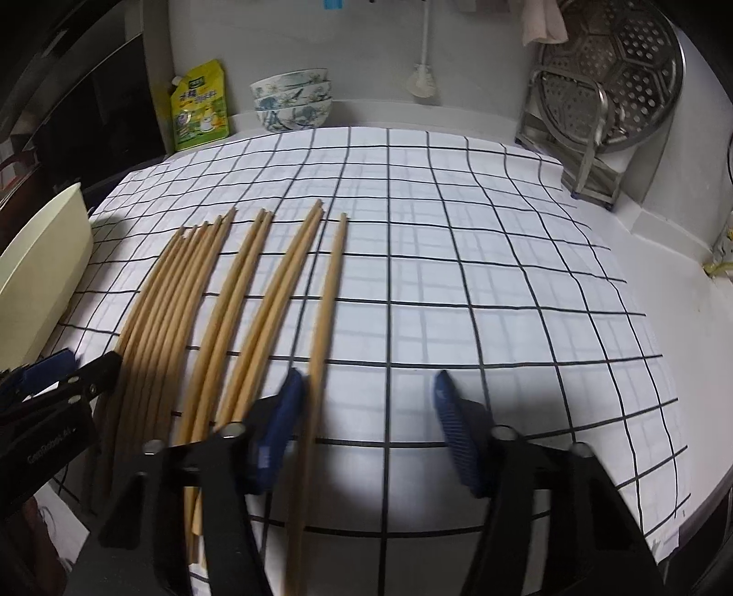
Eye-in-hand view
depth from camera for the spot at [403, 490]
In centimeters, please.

It's roughly 10 centimeters from the lens.

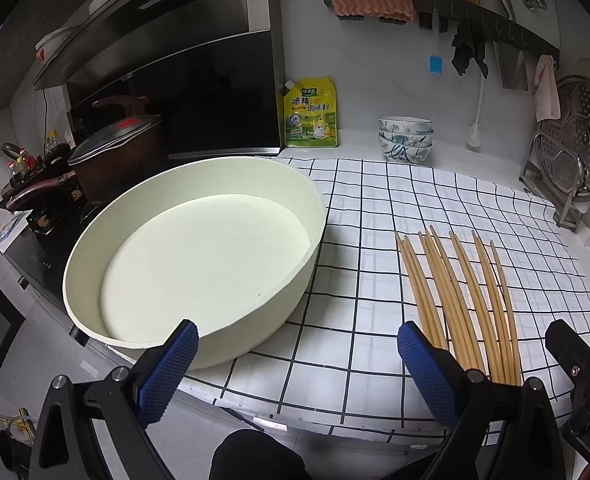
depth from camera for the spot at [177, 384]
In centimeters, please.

It's roughly 8 centimeters from the lens.

